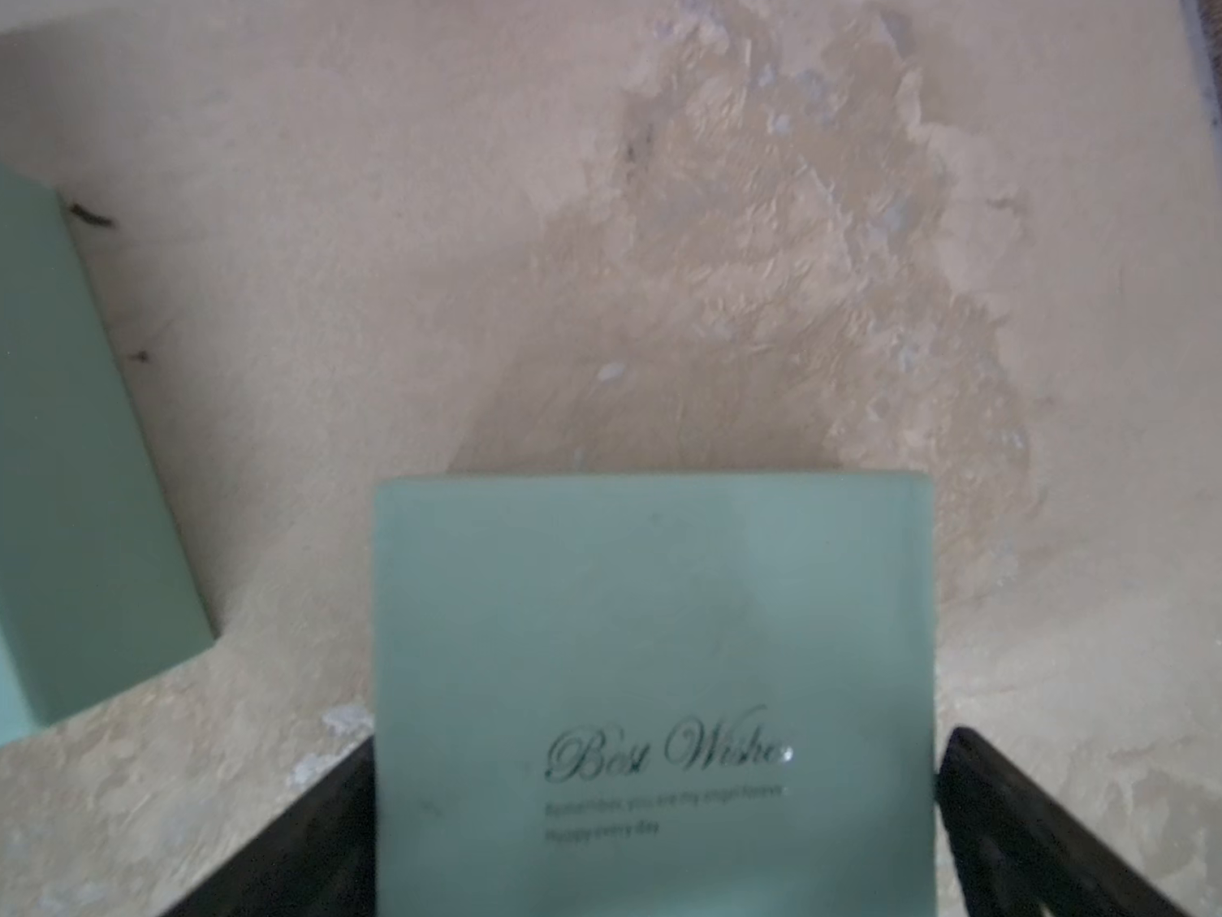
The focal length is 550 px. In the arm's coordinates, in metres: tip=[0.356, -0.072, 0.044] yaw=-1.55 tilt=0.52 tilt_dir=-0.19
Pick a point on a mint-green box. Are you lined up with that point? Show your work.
Mint-green box: pixel (49, 595)
Where the gripper would land: (657, 706)
Offset right in the image ≈ -0.098 m
Offset up in the image ≈ 0.030 m
Image right, in the arm's axes = (cos(yaw), sin(yaw)) = (cos(-1.55), sin(-1.55)) = (0.021, -1.000)
Image up, in the arm's axes = (-sin(yaw), cos(yaw)) = (1.000, 0.021)
Move = offset right · image right + offset up · image up = -0.098 · (0.021, -1.000) + 0.030 · (1.000, 0.021) = (0.028, 0.099) m
Target = tip + move = (0.356, -0.072) + (0.028, 0.099) = (0.384, 0.027) m
Distance to move = √(0.028² + 0.099²) = 0.103 m
Lined up (within 0.02 m)? 0.103 ≥ 0.02, so no
